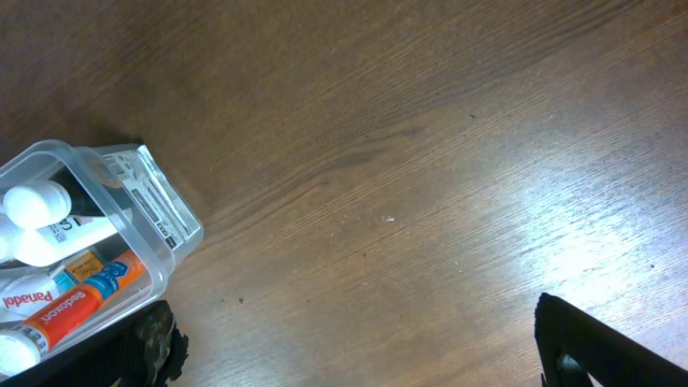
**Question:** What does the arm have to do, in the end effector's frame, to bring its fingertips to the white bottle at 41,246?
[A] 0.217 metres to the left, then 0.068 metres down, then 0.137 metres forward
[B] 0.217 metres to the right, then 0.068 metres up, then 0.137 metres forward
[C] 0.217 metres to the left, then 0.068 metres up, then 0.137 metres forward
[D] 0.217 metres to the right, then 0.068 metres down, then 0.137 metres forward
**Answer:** [A]

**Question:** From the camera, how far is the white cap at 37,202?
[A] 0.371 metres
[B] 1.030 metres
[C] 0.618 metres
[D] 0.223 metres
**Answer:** [D]

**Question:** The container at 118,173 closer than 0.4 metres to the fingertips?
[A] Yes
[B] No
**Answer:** [A]

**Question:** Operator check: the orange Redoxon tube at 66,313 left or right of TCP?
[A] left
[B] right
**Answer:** [A]

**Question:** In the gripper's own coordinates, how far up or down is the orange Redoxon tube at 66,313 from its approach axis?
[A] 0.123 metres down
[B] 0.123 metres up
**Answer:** [A]

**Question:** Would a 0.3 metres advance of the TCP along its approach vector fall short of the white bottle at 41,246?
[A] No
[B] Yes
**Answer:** [A]

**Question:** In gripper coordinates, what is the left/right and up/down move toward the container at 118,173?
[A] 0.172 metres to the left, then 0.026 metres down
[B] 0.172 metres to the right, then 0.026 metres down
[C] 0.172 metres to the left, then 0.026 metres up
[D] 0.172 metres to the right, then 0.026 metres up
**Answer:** [A]

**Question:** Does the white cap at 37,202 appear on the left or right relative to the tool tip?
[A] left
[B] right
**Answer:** [A]

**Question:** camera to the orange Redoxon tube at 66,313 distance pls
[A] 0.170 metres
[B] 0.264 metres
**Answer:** [B]

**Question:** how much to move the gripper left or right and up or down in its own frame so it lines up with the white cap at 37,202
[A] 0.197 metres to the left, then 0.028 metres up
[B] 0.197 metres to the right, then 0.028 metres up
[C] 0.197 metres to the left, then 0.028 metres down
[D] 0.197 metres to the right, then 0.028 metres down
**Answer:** [C]

